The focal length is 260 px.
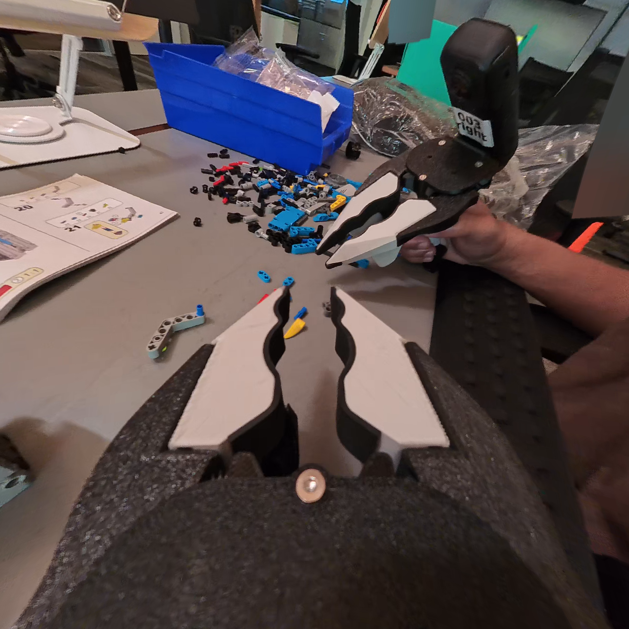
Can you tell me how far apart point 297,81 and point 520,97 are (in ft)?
9.804

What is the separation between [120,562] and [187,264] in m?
0.247

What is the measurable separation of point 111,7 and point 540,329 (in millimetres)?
586

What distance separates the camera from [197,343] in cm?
20.2

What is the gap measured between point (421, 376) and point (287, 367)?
0.137m

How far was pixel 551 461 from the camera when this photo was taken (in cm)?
17.6

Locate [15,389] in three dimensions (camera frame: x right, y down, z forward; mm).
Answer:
(-178, 45, 157)

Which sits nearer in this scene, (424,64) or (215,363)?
(215,363)

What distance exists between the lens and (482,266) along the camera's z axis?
1.087 ft

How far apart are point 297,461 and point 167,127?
1.861 feet

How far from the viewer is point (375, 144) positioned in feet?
1.973

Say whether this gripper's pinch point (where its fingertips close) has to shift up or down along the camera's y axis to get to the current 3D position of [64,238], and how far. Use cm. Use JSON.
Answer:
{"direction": "up", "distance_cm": 5.2}

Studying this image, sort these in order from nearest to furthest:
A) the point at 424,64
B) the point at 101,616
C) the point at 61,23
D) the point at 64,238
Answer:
1. the point at 101,616
2. the point at 64,238
3. the point at 61,23
4. the point at 424,64

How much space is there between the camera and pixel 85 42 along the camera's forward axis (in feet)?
9.768

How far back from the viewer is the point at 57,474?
0.448 ft

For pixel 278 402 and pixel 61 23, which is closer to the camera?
pixel 278 402

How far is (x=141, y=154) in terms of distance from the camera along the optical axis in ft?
1.235

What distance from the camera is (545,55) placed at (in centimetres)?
418.3

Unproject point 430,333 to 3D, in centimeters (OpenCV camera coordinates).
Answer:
(11.6, 1.8, 26.4)

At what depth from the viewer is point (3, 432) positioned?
0.143 meters

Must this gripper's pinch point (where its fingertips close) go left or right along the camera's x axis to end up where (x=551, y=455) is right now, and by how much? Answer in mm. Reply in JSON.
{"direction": "right", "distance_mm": 161}

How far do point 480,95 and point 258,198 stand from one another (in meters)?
0.269

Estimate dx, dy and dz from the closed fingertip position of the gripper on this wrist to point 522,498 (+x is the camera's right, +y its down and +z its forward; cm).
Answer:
(4.2, 5.2, -9.9)

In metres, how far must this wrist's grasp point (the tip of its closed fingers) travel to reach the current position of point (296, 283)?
0.120

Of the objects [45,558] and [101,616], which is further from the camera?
[45,558]

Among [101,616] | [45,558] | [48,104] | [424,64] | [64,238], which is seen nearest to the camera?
[101,616]

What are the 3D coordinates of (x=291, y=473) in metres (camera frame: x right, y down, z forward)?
(-0.014, 0.095, 0.158)
